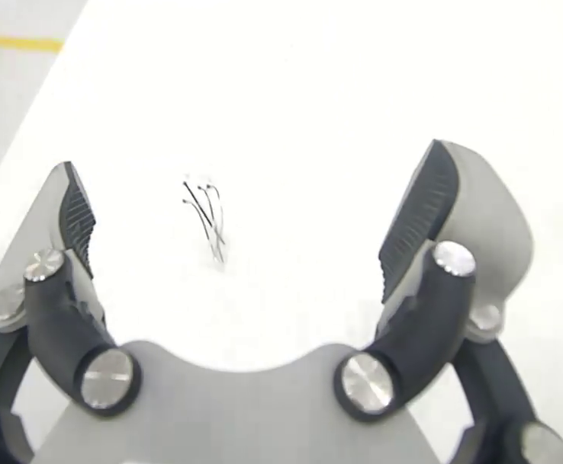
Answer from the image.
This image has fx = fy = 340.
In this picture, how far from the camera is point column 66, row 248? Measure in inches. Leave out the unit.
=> 3.5
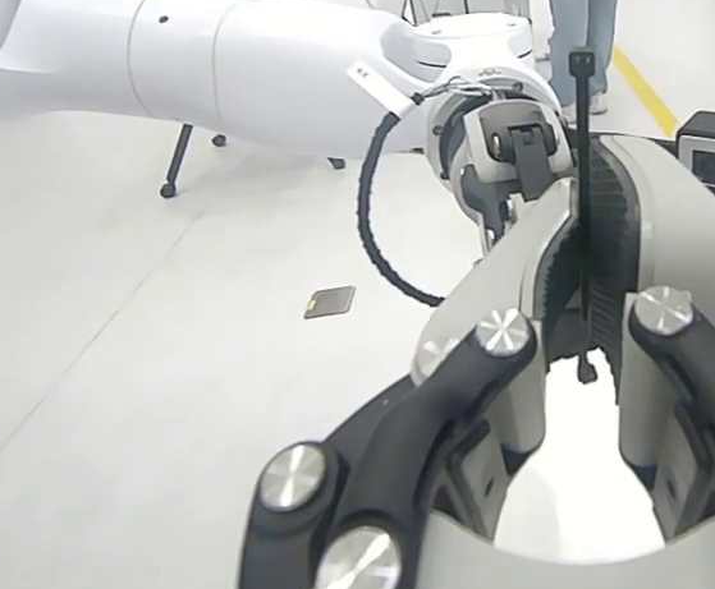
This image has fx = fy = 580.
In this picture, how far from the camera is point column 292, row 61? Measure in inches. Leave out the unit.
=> 13.0
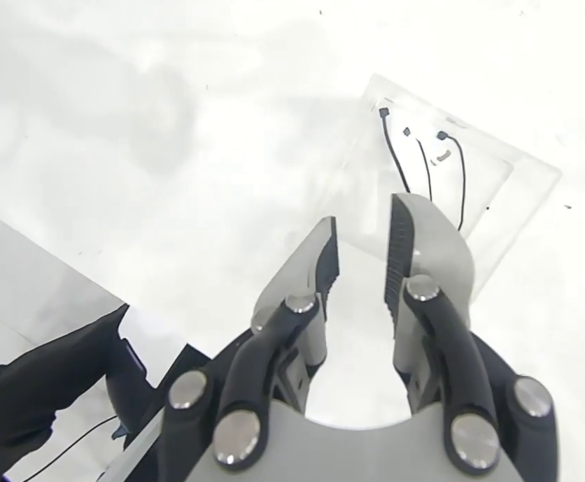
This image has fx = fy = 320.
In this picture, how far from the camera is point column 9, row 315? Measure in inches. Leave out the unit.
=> 53.0
